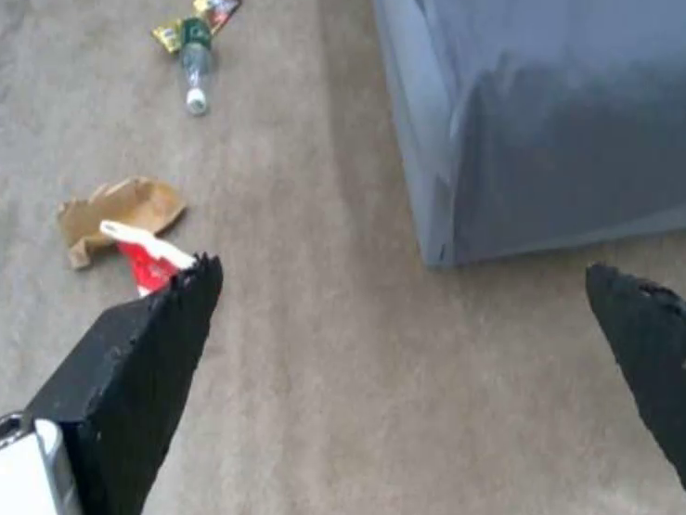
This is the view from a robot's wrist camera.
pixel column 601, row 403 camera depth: 58 cm
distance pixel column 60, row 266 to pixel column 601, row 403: 82 cm
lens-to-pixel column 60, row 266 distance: 74 cm
